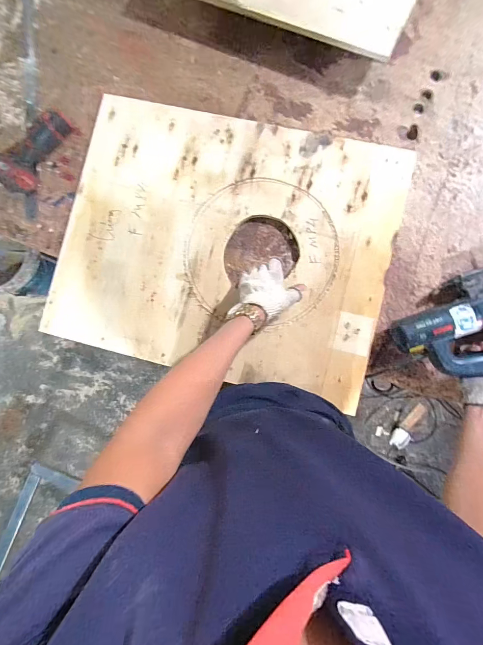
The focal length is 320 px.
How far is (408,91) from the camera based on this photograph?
0.64 metres

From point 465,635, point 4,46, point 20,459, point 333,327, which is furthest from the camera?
point 20,459

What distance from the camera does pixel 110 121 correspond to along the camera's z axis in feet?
2.20

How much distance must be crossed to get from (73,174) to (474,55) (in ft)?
2.79

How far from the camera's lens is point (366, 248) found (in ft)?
2.04

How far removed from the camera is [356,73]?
0.65 m

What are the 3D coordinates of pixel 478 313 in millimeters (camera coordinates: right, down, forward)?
(410, -15, 552)

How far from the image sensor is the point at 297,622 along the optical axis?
0.479 feet

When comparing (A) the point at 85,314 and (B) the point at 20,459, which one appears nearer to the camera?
(A) the point at 85,314

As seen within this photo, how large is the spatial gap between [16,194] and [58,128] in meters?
0.17

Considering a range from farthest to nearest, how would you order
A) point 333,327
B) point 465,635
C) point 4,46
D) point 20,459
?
1. point 20,459
2. point 4,46
3. point 333,327
4. point 465,635

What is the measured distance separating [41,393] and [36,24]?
1.26m

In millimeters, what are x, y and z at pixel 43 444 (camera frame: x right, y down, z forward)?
(-861, 528, 1389)

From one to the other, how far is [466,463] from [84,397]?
138.5cm

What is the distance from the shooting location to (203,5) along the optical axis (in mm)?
662

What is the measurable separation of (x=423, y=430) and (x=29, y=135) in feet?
5.01

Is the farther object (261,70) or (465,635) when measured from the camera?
(261,70)

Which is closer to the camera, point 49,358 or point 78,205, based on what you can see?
point 78,205

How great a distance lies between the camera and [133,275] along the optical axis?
0.66 meters

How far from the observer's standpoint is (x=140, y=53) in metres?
0.69

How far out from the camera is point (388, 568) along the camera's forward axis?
19.7cm

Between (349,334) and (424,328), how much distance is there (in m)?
0.12

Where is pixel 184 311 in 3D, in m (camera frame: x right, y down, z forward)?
(-0.116, -0.023, 0.648)
